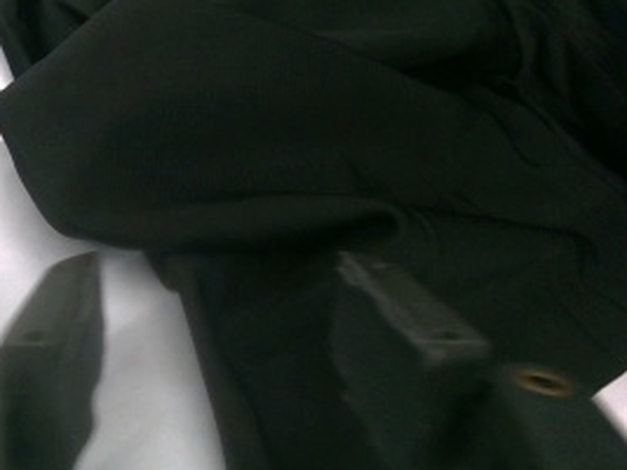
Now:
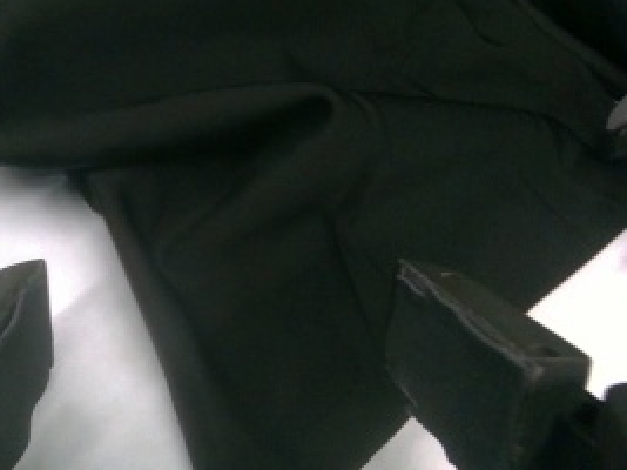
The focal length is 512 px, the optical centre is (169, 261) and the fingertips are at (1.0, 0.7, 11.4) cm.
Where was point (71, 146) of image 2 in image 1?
[160, 232]
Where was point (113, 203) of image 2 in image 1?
[191, 286]
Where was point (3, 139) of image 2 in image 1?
[99, 218]
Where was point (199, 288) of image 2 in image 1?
[259, 373]
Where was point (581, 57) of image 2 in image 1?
[607, 181]
